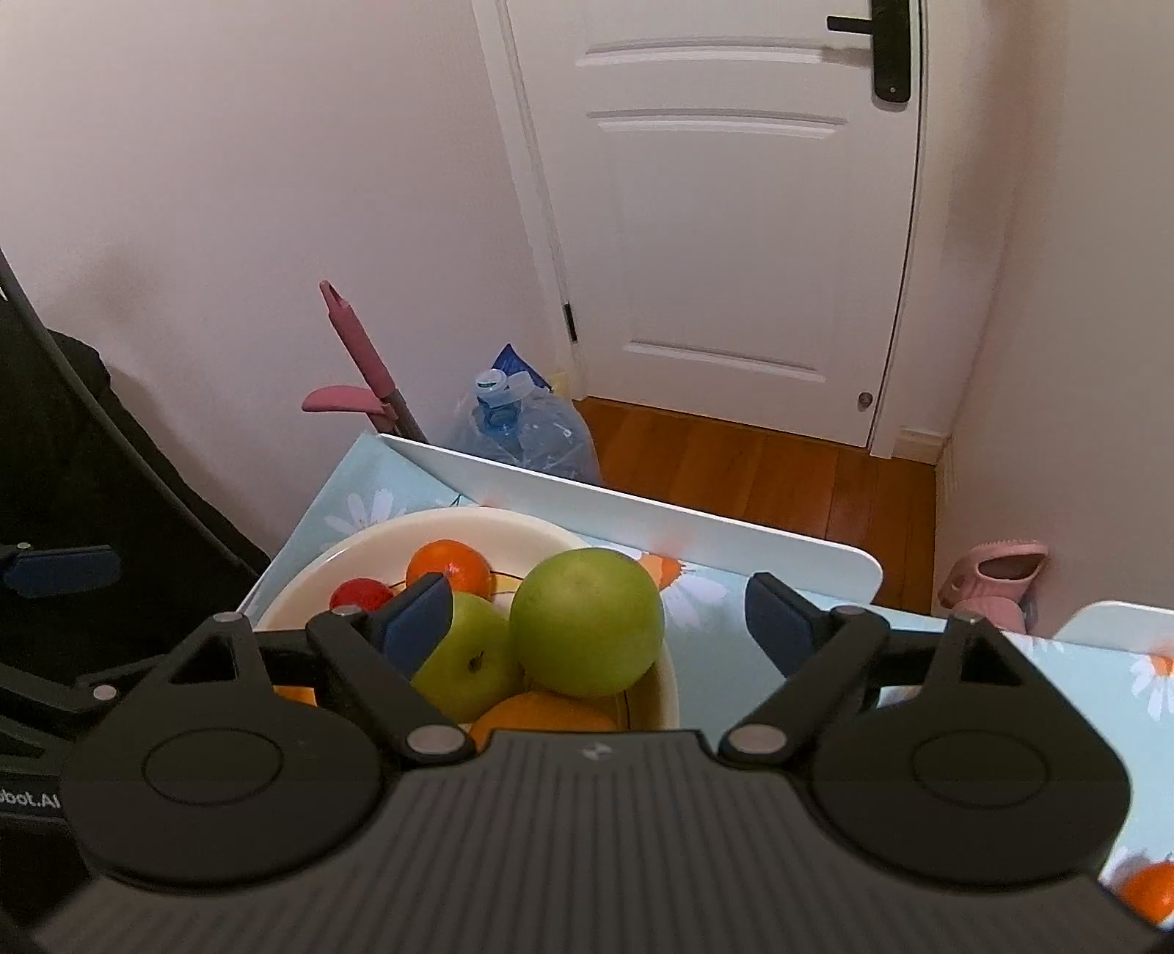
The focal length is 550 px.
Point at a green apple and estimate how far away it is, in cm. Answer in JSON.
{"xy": [588, 614], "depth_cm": 16.4}
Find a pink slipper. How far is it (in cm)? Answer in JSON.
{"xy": [1004, 568], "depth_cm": 49.2}
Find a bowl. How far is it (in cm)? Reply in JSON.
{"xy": [511, 541], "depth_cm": 25.1}
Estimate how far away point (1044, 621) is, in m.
0.432
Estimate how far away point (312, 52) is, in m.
0.567
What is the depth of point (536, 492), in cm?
26.8
